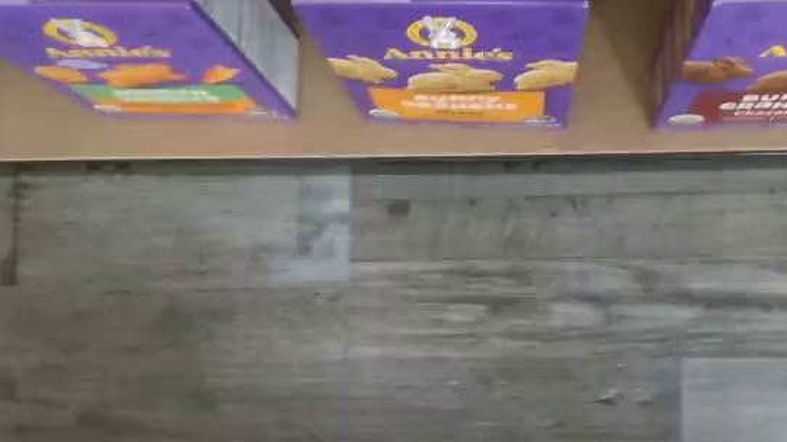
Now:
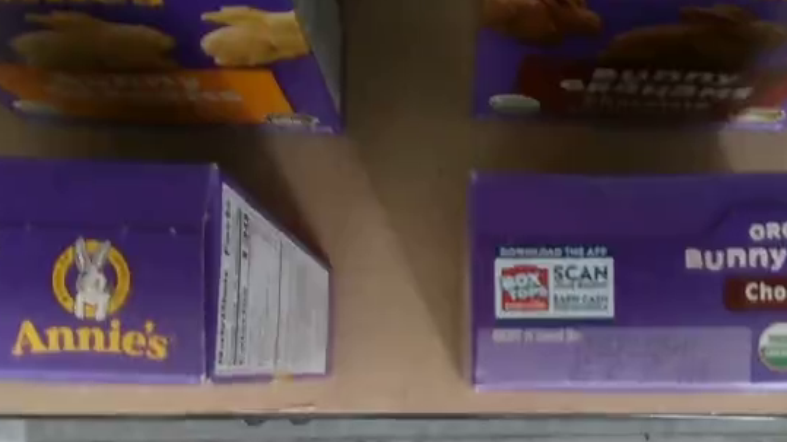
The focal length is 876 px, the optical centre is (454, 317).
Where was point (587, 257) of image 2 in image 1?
out of view
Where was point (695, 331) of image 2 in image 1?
out of view
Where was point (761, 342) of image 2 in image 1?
out of view
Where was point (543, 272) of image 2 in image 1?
out of view
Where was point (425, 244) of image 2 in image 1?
[626, 42]
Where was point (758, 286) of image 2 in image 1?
out of view
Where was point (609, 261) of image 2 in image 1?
out of view
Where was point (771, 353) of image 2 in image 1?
out of view
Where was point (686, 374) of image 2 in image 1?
out of view
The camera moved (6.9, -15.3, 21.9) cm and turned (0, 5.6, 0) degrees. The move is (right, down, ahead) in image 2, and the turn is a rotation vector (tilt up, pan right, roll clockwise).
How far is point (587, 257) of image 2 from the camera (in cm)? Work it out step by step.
Match in image 1: out of view, so can't triangulate
Depth ≈ 18.3 cm
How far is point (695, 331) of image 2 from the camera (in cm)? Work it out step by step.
Match in image 1: out of view, so can't triangulate
Depth ≈ 18.2 cm
